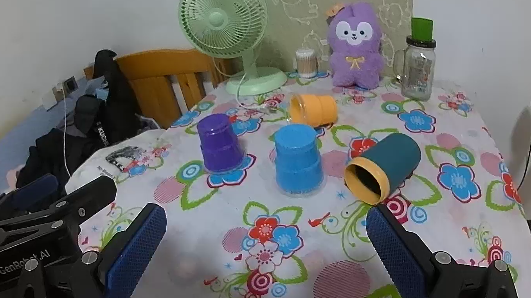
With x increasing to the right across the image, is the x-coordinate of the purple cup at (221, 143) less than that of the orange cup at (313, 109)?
Yes
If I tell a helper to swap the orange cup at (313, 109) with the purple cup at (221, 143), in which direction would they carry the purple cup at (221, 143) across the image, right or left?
Right
